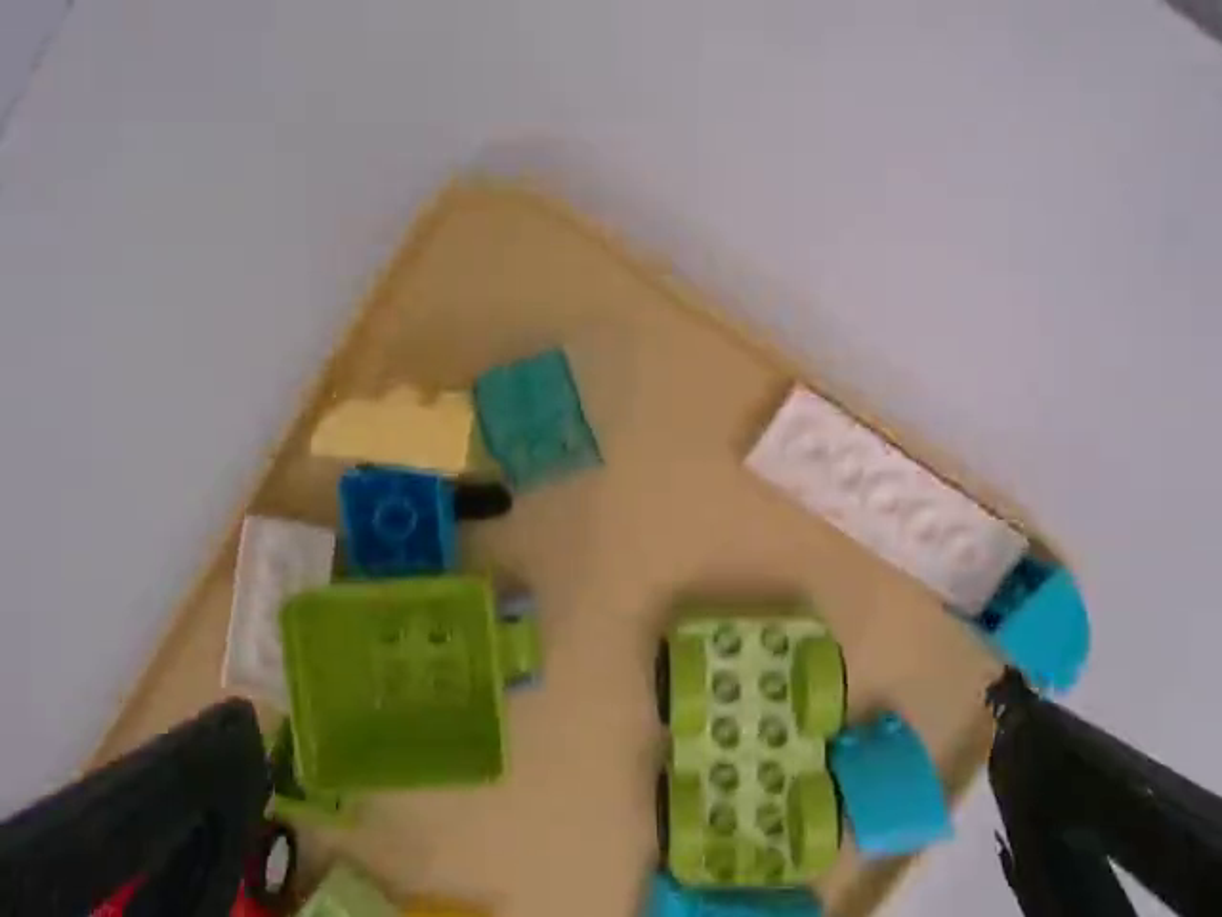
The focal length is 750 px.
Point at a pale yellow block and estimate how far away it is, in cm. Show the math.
Position in the image: (413, 428)
Opposite edges: (325, 416), (473, 434)
Size in pixels = √((473 - 325)² + (434 - 416)²) = 149 px
True size ≈ 4.7 cm
Distance = focal length × true size / size in pixels = 750 × 4.7 / 149 = 23.7 cm
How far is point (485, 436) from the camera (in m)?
0.25
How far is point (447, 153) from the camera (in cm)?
25.2
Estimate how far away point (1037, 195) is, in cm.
25.4
